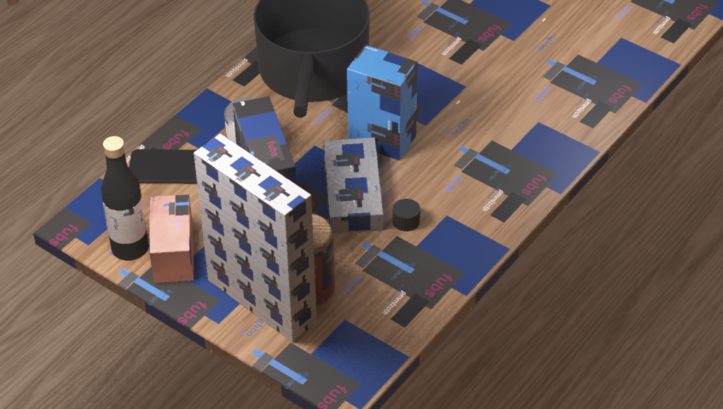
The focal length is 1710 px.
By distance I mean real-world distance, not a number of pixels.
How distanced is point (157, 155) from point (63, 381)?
79.3 centimetres

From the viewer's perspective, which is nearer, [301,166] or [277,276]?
[277,276]

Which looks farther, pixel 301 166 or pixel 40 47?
pixel 40 47

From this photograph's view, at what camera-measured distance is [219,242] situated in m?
2.57

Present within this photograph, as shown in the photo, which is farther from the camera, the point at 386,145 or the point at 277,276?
the point at 386,145

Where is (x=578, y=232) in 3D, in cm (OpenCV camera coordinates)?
(47.4, 6.1, 372.6)

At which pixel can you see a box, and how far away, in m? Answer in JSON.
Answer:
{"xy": [383, 100], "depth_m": 2.767}

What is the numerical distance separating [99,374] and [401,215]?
1011 mm

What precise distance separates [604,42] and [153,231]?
92.1 cm

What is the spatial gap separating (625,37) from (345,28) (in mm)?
502

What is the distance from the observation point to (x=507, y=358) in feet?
11.44

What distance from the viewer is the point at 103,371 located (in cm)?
347.2

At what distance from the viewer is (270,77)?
9.682 ft

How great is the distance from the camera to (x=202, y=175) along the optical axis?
2487mm

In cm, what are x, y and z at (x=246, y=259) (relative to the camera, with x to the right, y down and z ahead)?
(-17.1, 8.2, 253.6)

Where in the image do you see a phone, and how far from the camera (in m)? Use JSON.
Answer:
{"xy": [164, 166], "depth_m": 2.833}

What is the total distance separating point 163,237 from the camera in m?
2.64

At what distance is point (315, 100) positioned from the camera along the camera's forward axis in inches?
116.06

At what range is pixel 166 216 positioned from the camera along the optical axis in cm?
266.9
